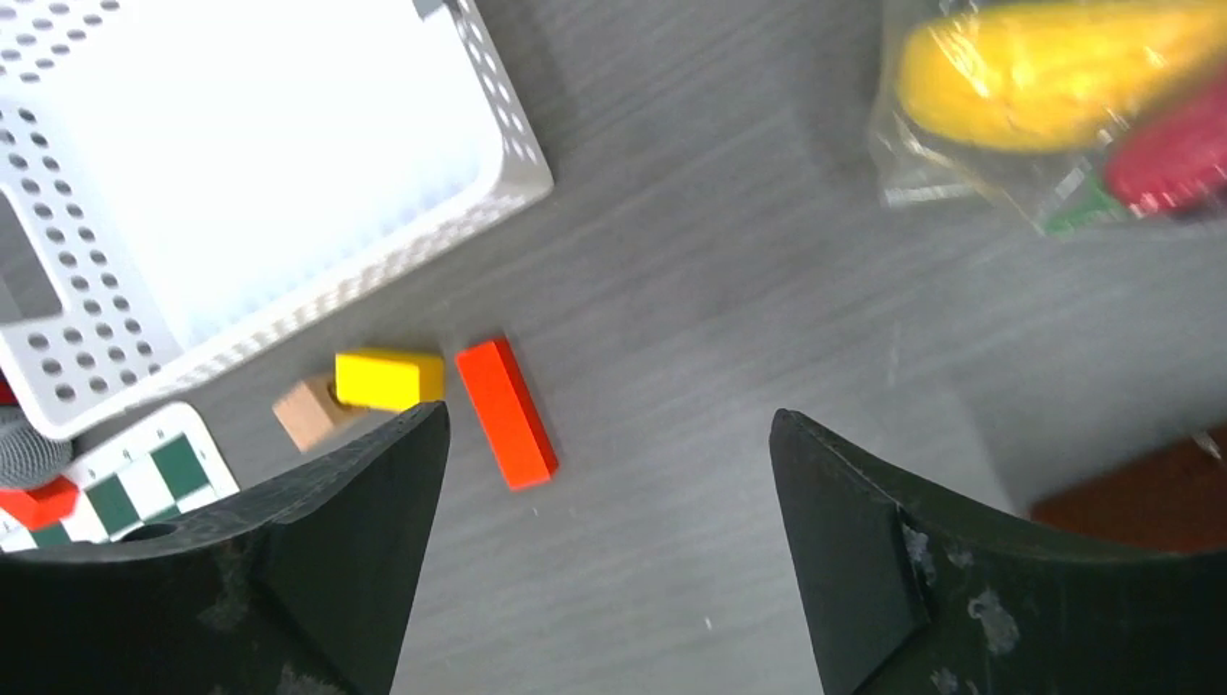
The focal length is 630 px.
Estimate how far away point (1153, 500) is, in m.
0.244
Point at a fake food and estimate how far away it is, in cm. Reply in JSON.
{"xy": [1056, 65], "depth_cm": 19.5}
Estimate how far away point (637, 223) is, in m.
0.297
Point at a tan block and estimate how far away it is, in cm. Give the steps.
Position in the image: (308, 414)
Endpoints: (300, 381), (333, 434)
Apparent size = √((333 − 300)² + (434 − 381)²) = 62 px
True size ≈ 3.3 cm
Distance from the camera = focal length × true size / apparent size = 630 × 3.3 / 62 = 33.5 cm
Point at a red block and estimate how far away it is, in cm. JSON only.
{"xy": [505, 414], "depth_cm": 32.1}
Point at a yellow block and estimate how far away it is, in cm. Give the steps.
Position in the image: (387, 380)
Endpoints: (335, 378), (445, 383)
Apparent size = √((445 − 335)² + (383 − 378)²) = 110 px
True size ≈ 5.6 cm
Distance from the camera = focal length × true size / apparent size = 630 × 5.6 / 110 = 32.1 cm
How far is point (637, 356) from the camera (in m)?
0.309
